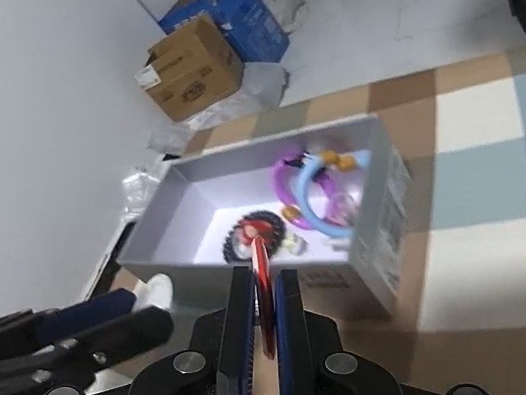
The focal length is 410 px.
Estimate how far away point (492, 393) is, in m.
0.146
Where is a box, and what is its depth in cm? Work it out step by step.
Location: (193, 66)
Opposite edges: (152, 99), (228, 43)
Size in the image = √((228 - 152)² + (99 - 43)²) = 94 px
Real size ≈ 29.2 cm
Depth = focal length · real size / size in the image = 410 · 29.2 / 94 = 127.4 cm
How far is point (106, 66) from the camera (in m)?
1.211
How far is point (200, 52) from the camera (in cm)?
115.6
